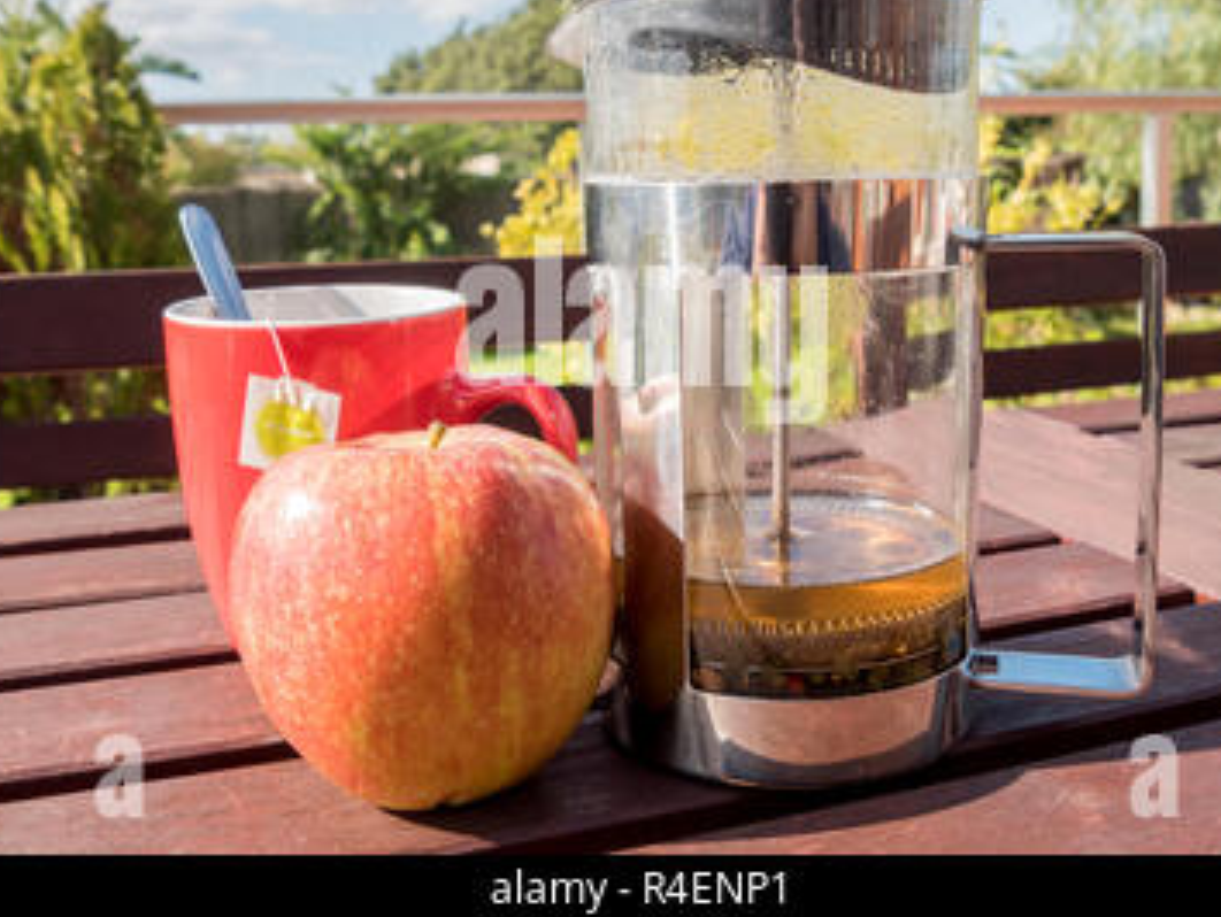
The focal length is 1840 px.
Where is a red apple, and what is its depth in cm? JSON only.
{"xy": [422, 608], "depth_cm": 42.6}
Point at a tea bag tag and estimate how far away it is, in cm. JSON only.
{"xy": [284, 415], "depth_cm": 50.0}
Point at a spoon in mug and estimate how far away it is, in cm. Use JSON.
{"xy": [212, 260], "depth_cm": 54.2}
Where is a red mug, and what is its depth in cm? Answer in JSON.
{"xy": [319, 387], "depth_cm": 49.8}
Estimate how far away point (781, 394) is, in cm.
48.9
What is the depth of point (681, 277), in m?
0.459
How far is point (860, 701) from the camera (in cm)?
45.6
